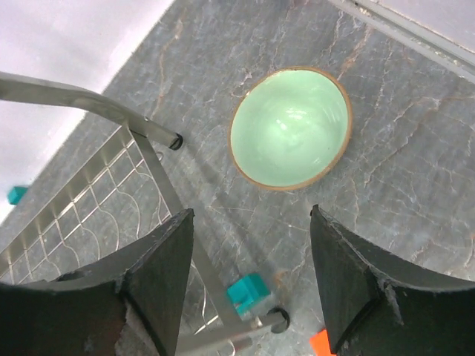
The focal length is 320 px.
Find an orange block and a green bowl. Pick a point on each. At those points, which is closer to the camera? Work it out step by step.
Orange block: at (318, 341), depth ≈ 27.3 cm
Green bowl: at (292, 120), depth ≈ 32.4 cm
Compare the depths: 27.3 < 32.4
Closer: orange block
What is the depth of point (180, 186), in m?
0.418
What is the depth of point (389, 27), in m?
0.335
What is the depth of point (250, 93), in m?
0.323
